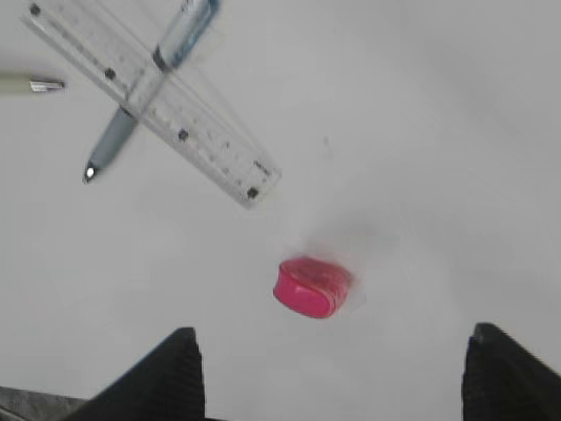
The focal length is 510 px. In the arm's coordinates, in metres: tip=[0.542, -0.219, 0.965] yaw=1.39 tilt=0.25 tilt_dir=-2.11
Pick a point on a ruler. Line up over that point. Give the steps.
Ruler: pixel (84, 32)
Going straight down, the gripper lands at: (396, 176)
Offset right in the image ~ -0.173 m
Offset up in the image ~ 0.071 m
Image right, in the arm's axes = (cos(yaw), sin(yaw)) = (cos(1.39), sin(1.39)) = (0.180, 0.984)
Image up, in the arm's axes = (-sin(yaw), cos(yaw)) = (-0.984, 0.180)
Move = offset right * image right + offset up * image up = -0.173 * (0.180, 0.984) + 0.071 * (-0.984, 0.180) = (-0.101, -0.157) m
New position = tip + move = (0.542, -0.219) + (-0.101, -0.157) = (0.441, -0.376) m
Distance to move = sqrt((-0.101)**2 + (-0.157)**2) = 0.187 m
Lined up to begin with (within 0.02 m)? 0.187 >= 0.02, so no
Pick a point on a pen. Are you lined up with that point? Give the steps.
Pen: pixel (119, 130)
Going straight down, the gripper lands at: (396, 176)
Offset right in the image ~ -0.158 m
Offset up in the image ~ 0.019 m
Image right, in the arm's axes = (cos(yaw), sin(yaw)) = (cos(1.39), sin(1.39)) = (0.180, 0.984)
Image up, in the arm's axes = (-sin(yaw), cos(yaw)) = (-0.984, 0.180)
Move = offset right * image right + offset up * image up = -0.158 * (0.180, 0.984) + 0.019 * (-0.984, 0.180) = (-0.047, -0.152) m
New position = tip + move = (0.542, -0.219) + (-0.047, -0.152) = (0.495, -0.371) m
Distance to move = sqrt((-0.047)**2 + (-0.152)**2) = 0.159 m
Lined up (within 0.02 m)? 0.159 >= 0.02, so no
